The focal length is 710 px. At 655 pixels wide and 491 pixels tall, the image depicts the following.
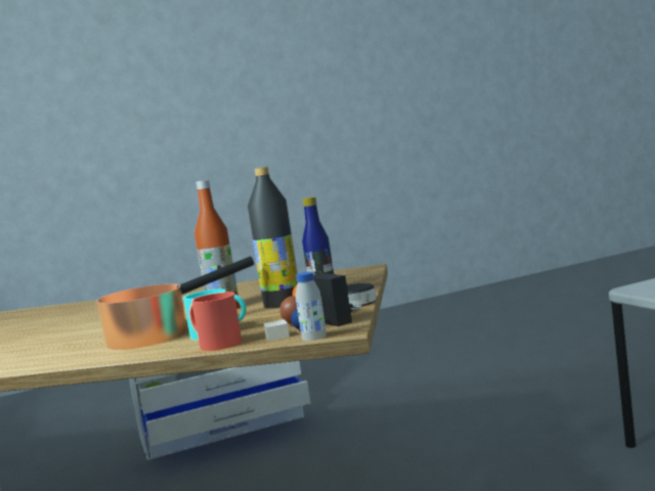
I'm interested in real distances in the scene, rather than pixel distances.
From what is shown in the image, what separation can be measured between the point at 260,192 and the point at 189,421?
1.119m

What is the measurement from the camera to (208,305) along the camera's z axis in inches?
49.61

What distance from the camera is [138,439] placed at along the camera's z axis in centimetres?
268.2

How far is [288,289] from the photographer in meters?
1.565

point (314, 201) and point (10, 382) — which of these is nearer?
point (10, 382)

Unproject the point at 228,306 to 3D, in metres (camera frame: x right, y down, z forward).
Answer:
(-0.178, 0.110, 1.274)

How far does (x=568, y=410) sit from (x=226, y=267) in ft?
4.681

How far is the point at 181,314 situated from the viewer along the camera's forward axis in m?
1.441

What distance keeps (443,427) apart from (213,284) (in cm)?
114.8

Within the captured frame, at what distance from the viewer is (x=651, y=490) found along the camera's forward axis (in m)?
1.804

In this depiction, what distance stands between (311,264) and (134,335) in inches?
15.94

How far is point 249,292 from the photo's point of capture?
1.826 metres

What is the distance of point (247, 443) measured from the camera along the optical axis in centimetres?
248.9

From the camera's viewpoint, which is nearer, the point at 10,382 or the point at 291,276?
the point at 10,382

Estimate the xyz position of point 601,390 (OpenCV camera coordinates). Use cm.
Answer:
(96.4, 51.0, 251.1)

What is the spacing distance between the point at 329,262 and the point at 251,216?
0.655 feet

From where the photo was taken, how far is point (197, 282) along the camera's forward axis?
1.484m

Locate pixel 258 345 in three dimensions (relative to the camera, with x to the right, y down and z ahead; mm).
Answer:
(-124, 179, 1264)

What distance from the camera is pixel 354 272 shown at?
1886 mm

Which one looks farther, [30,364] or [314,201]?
[314,201]

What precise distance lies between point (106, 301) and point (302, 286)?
484 mm
